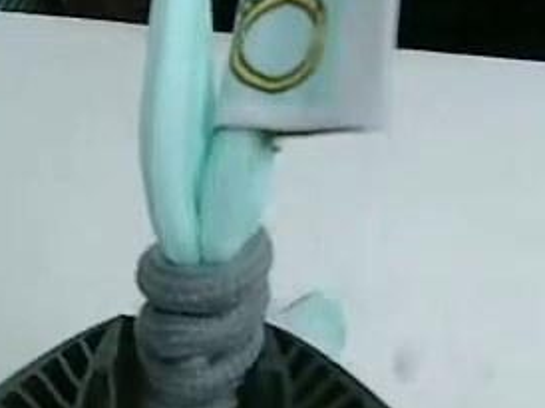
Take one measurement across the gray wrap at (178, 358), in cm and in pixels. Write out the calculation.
Physical size ≈ 1.6 cm
Opposite edges: (138, 355), (251, 365)
Size in the image = √((251 − 138)² + (365 − 355)²) = 113 px
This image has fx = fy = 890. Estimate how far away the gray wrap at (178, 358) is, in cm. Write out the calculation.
Depth = focal length × physical size / size in the image = 890 × 1.6 / 113 = 12.6 cm
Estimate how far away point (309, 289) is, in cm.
42.3
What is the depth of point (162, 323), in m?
0.124
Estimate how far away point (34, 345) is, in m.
0.419
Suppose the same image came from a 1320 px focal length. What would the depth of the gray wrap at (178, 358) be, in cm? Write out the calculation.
Depth = focal length × physical size / size in the image = 1320 × 1.6 / 113 = 18.7 cm
